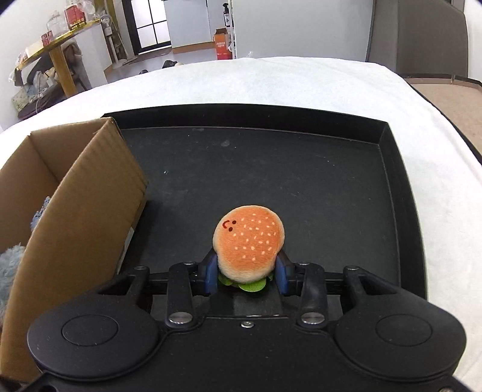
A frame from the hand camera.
If the camera pans steadily, which direction, right or left, makes the black tray @ x=332, y=175 drop out of view soonest?
a. left b. right
Answer: a. left
Which vertical edge of the picture, left or right, is nearest to the cardboard box @ x=84, y=165?
a. right b. left
Answer: b. left
Would tapping the cardboard box @ x=84, y=165 from the left move it closer to the middle of the image?
a. yes b. no
Answer: a. yes
Pulling the black tray @ x=332, y=175 to centre it in the picture: is the trailing edge its right or left side?
a. right b. left
Answer: a. right
